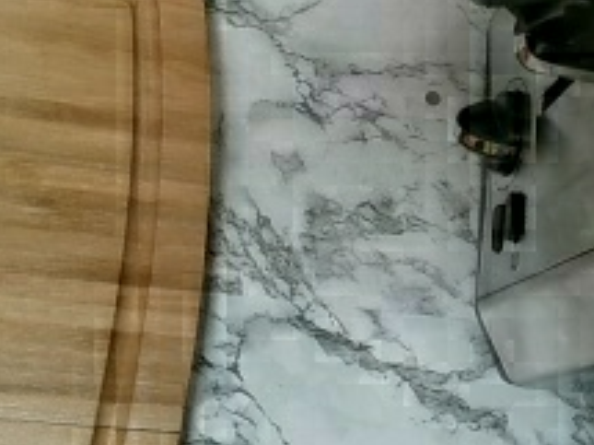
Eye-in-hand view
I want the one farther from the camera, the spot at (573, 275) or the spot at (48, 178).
the spot at (48, 178)
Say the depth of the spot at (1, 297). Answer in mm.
281mm
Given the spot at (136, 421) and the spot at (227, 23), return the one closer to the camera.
the spot at (136, 421)
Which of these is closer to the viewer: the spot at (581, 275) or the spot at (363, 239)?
the spot at (581, 275)
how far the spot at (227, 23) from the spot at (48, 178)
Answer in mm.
89mm
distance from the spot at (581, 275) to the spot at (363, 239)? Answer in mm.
115mm
